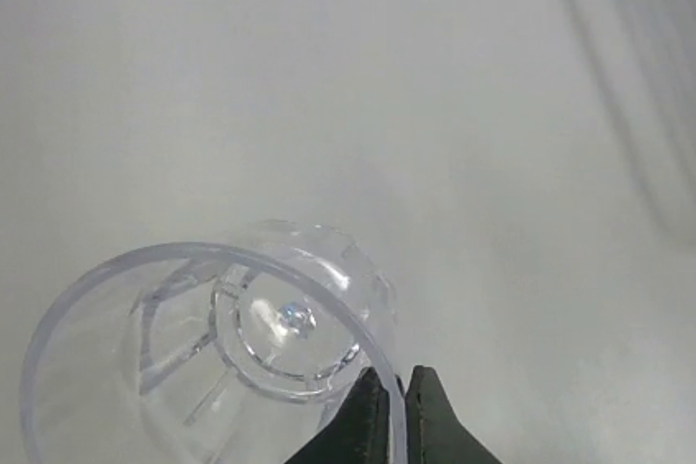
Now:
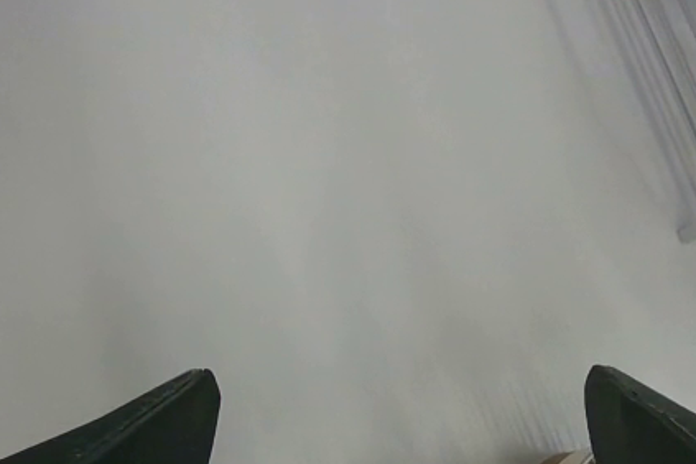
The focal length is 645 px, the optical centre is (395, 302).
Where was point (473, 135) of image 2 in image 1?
[463, 144]
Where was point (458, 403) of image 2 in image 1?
hidden
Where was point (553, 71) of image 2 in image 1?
[559, 59]
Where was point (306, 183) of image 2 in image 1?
[279, 212]
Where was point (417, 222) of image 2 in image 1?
[398, 249]
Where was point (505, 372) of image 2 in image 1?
[495, 412]
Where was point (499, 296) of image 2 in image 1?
[489, 328]
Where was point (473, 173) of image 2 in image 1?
[462, 188]
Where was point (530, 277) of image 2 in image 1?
[526, 304]
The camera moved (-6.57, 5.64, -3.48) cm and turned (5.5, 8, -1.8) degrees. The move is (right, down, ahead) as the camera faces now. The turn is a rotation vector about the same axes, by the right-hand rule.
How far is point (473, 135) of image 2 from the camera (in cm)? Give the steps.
In image 1: (463, 144)
Lens distortion: small
With the camera's turn undone = (463, 144) rotated by (-5.5, -8, 1.8) degrees = (376, 210)
Disparity in x = 376 − 473 = -97 px
Pixels from centre = 376 − 395 = -19 px
Depth = (focal length × move right − pixels from centre × move ahead) ÷ disparity = (645 × (-6.57) − (-19) × (-3.48)) ÷ (-97) = (-4237.65 − 66.12) ÷ (-97) = -4303.77 ÷ (-97) = 44.4 cm
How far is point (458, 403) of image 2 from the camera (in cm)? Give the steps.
In image 1: hidden, so can't triangulate
Depth ≈ 39.4 cm
